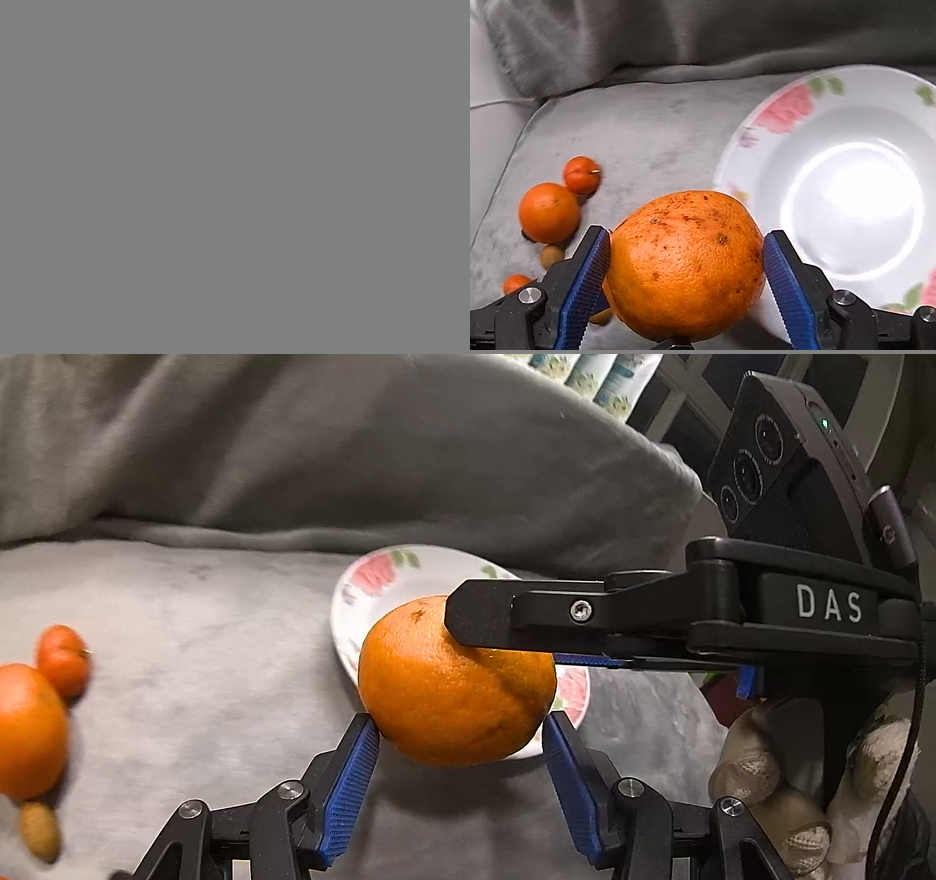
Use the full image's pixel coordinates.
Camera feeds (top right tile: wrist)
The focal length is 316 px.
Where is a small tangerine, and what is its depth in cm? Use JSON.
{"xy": [580, 176], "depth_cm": 31.5}
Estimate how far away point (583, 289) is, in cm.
8.5
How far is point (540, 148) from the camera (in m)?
0.445
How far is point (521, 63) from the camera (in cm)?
42.7
